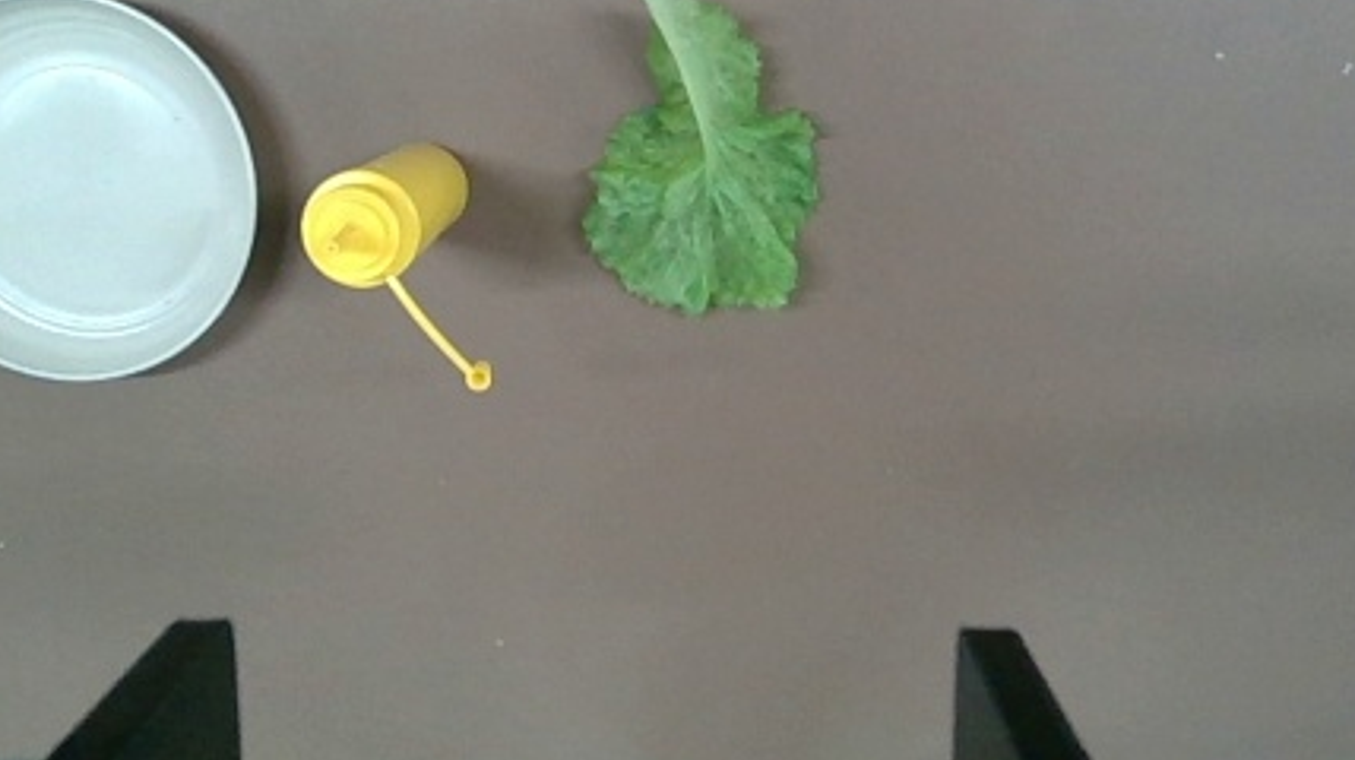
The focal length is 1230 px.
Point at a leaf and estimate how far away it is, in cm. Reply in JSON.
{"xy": [704, 175], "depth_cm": 60.4}
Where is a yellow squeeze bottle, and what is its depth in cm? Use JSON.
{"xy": [375, 213], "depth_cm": 48.3}
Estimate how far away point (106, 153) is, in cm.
62.8
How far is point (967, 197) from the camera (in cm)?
62.6
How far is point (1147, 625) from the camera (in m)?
0.661
